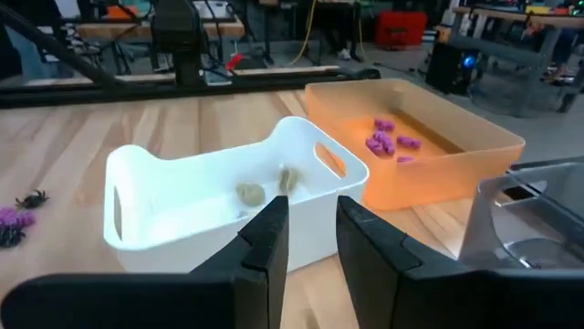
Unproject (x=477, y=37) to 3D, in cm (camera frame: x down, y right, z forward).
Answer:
(-146.5, 218.5, 342.8)

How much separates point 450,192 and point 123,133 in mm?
467

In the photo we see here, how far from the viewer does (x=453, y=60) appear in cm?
322.9

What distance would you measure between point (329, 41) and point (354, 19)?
457 millimetres

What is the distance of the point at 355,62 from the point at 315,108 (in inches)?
154.20

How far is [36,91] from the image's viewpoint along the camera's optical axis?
55.9cm

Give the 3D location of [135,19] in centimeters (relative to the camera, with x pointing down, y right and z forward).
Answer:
(-71.9, -78.1, 148.0)

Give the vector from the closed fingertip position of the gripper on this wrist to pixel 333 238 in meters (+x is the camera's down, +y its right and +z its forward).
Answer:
(0.045, 0.026, 0.141)

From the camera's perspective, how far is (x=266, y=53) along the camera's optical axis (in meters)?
4.28

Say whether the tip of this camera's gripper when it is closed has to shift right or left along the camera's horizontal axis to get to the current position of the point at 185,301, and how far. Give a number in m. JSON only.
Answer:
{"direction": "left", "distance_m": 0.023}

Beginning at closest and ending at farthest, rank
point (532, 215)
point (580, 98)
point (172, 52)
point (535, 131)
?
point (532, 215), point (172, 52), point (535, 131), point (580, 98)

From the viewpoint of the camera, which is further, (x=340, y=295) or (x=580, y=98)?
(x=580, y=98)

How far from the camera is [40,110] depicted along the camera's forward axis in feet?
1.76

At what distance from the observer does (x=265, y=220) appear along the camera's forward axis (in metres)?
0.08

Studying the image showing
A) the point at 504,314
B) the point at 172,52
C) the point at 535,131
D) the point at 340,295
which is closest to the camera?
the point at 504,314

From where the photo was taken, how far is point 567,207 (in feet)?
0.94

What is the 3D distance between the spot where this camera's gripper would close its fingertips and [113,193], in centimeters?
17.7

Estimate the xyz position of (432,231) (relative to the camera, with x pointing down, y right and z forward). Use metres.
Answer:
(0.069, 0.142, 0.295)

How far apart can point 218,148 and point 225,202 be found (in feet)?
0.43

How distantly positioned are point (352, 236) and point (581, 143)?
3284 mm

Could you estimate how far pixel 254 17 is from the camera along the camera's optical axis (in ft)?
13.79

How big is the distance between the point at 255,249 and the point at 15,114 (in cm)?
66.0

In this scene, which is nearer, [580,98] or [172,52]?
[172,52]

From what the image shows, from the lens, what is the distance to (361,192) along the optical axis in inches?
9.12

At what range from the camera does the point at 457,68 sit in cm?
321.7

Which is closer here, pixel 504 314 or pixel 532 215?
pixel 504 314

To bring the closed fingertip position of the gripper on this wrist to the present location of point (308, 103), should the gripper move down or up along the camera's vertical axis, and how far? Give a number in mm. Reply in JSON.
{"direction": "up", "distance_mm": 112}
